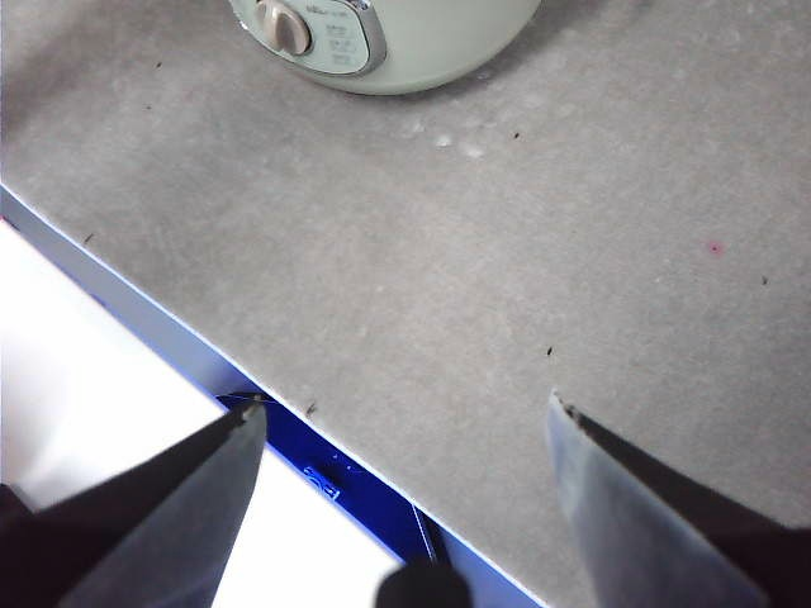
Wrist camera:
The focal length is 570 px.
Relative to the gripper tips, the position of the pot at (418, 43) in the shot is higher.
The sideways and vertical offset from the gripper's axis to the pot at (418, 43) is 0.3 cm to the right and 9.4 cm up.
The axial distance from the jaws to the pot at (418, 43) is 28.9 cm.
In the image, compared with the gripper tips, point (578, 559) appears lower.
